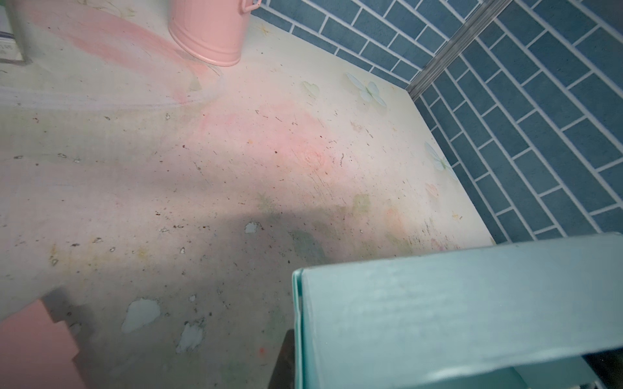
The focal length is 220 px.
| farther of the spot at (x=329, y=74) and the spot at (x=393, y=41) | spot at (x=393, y=41) |
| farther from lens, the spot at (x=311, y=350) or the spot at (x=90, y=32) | spot at (x=90, y=32) |
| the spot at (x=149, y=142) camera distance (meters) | 0.203 |
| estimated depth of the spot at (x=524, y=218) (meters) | 0.489 |
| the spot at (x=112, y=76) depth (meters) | 0.216 |
